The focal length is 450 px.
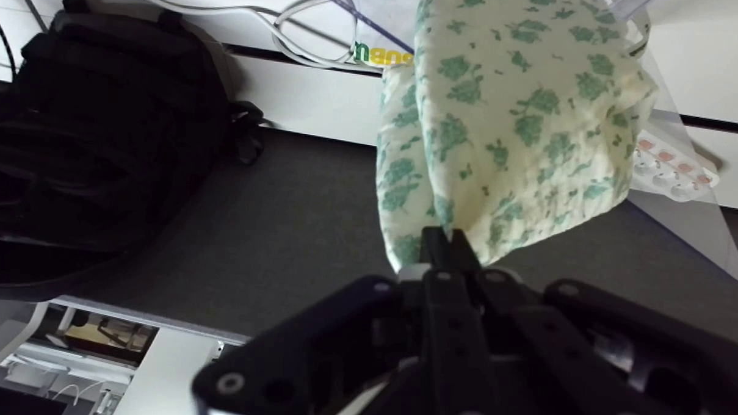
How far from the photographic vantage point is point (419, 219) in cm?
17.6

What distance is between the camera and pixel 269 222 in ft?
2.553

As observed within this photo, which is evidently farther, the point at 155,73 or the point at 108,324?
the point at 108,324

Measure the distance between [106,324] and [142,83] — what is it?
13.779 ft

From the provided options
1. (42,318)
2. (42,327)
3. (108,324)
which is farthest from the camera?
(108,324)

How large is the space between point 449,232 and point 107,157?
0.594m

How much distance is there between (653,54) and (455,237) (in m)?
0.625

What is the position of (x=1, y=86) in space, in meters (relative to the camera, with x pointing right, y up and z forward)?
(-0.758, 0.250, 0.917)

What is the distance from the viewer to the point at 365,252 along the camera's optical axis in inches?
29.52

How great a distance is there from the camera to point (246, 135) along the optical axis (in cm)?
86.3

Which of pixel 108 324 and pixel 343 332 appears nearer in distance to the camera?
pixel 343 332

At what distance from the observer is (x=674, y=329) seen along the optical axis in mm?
105

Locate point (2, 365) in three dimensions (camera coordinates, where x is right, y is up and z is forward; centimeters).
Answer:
(-284.3, -122.6, 344.9)

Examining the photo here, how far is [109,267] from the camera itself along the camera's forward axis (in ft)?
1.986

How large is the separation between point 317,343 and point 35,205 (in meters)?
0.585

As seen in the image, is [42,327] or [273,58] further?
[42,327]

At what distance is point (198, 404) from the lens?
0.258 ft

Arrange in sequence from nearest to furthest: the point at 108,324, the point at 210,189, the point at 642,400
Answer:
the point at 642,400
the point at 210,189
the point at 108,324

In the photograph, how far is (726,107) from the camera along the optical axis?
662 millimetres

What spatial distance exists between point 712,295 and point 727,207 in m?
0.190

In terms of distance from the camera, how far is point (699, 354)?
0.097 metres

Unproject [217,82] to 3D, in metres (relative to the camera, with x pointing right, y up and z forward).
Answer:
(-0.269, 0.221, 0.788)

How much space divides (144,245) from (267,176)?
0.262 meters
